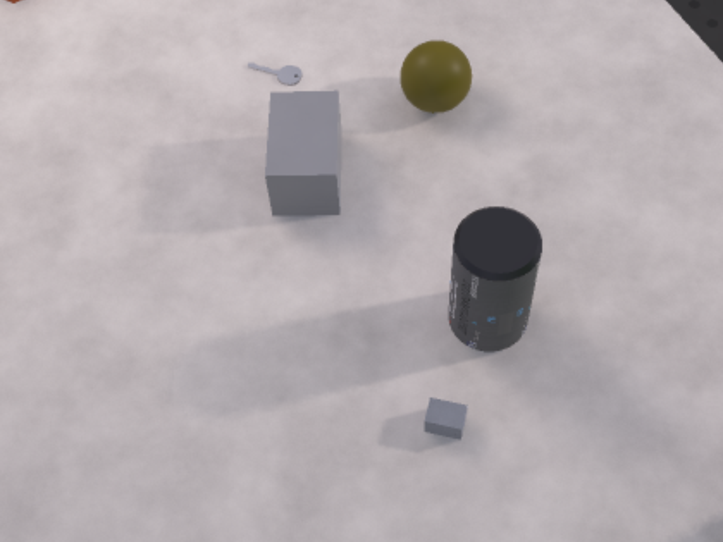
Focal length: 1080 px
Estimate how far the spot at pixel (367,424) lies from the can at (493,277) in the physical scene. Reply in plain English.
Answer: Somewhere around 16.5 cm.
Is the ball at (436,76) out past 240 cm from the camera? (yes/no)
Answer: no
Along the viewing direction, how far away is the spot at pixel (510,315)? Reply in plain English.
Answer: I'd say 83.8 cm.
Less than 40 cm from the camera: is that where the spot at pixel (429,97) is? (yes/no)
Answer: no
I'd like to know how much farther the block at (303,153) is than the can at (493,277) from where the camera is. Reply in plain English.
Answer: by 13.8 cm
